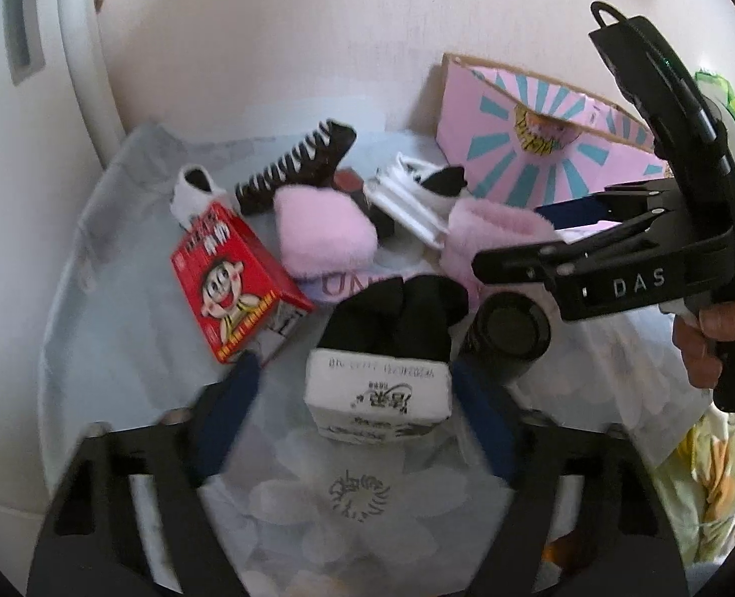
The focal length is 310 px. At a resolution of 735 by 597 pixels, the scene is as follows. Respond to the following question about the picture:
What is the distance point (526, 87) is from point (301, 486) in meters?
0.439

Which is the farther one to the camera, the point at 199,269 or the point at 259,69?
the point at 259,69

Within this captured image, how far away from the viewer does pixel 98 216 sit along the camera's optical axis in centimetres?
19.4

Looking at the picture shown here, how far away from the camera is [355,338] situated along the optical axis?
0.137m

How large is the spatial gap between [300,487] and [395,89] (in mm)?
381

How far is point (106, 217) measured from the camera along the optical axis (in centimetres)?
20.4

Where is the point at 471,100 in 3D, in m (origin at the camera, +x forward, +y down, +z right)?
(0.223, -0.175, 0.095)

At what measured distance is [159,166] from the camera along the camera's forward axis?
26.6 centimetres

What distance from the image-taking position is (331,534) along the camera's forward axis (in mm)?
120

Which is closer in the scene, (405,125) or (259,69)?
(259,69)

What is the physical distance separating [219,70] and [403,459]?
0.392 m

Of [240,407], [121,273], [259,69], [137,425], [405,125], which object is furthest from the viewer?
[405,125]

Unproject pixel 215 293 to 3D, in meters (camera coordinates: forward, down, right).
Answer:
(0.157, -0.002, -0.084)

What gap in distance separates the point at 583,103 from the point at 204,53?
19.65 inches

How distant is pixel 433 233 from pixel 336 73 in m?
0.233

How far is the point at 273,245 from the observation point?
0.716 ft

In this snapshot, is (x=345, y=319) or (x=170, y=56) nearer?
(x=345, y=319)

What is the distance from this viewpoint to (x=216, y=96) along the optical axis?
26.7 cm

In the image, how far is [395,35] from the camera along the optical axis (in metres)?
0.243

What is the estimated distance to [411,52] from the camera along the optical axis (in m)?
0.261

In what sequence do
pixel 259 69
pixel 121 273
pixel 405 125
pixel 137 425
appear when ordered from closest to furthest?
pixel 137 425 → pixel 121 273 → pixel 259 69 → pixel 405 125

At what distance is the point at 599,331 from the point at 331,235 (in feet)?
0.670

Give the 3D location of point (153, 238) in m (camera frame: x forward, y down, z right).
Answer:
(0.213, -0.050, -0.181)
